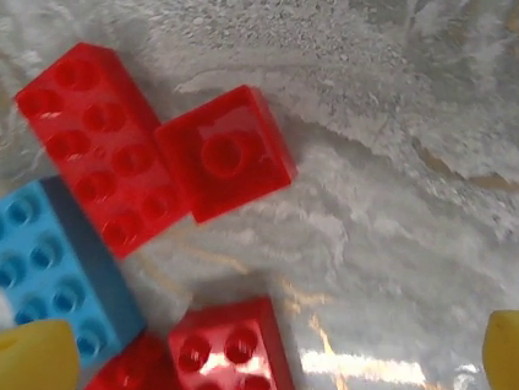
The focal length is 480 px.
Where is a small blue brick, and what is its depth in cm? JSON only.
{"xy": [54, 267], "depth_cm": 15.8}
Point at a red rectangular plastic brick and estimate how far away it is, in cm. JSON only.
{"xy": [228, 347], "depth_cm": 14.8}
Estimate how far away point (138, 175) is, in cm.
14.9
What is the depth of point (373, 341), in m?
0.161
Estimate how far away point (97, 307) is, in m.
0.156
